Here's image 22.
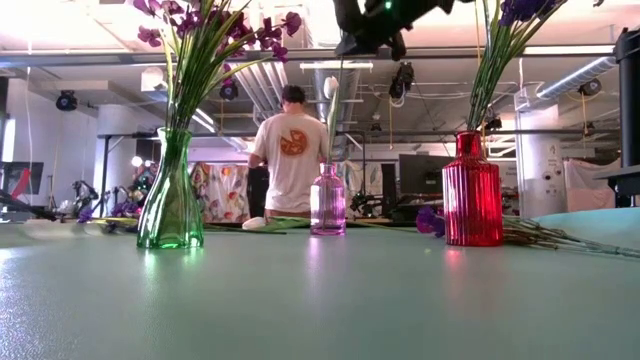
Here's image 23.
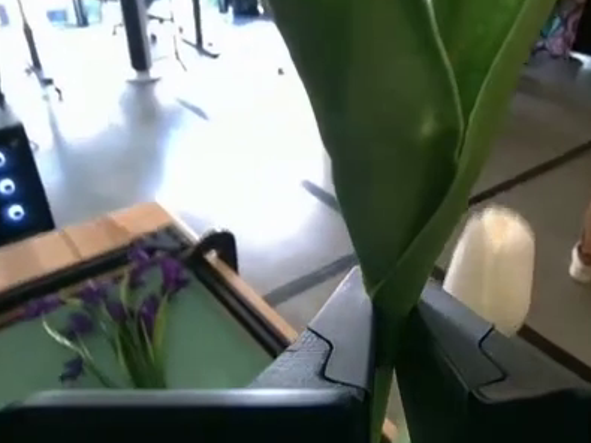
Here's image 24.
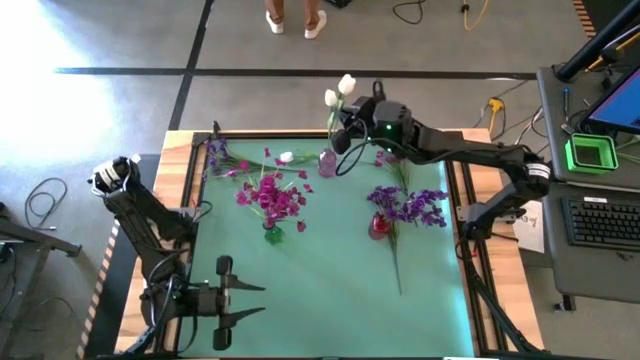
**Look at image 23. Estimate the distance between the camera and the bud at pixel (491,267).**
0.16m

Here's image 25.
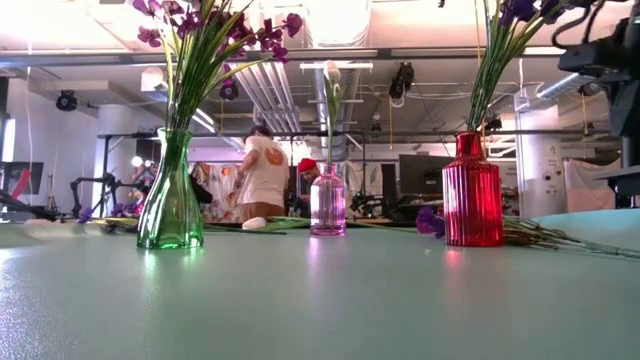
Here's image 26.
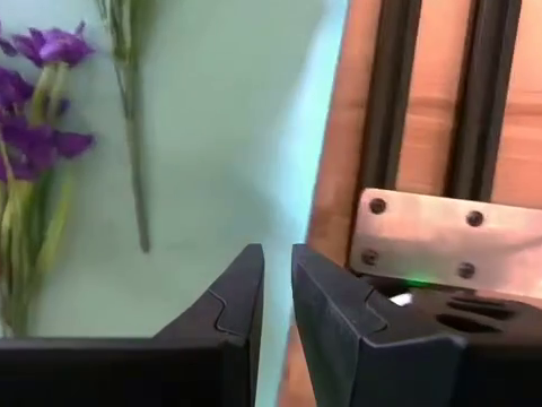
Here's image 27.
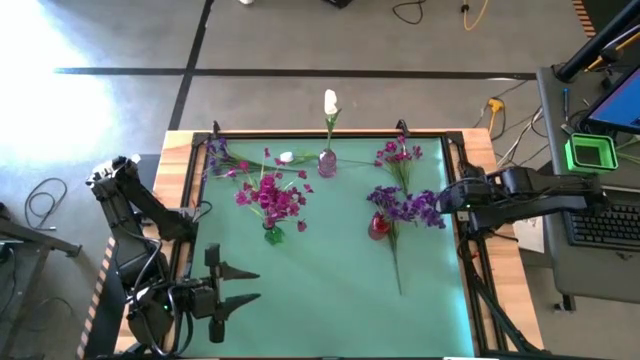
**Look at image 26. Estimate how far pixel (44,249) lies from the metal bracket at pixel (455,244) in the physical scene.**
0.27m

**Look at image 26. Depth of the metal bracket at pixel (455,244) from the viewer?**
0.22m

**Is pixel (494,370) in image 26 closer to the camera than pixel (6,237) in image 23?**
yes

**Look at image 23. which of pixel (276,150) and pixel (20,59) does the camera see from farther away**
pixel (20,59)

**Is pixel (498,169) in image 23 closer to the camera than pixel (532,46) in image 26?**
no

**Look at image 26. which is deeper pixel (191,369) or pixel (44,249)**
pixel (44,249)

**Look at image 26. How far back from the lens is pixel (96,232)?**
0.26m

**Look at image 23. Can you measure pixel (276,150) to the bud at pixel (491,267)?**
2.74m

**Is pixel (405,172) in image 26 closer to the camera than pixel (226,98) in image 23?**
yes

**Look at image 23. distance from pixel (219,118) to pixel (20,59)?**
1.79m

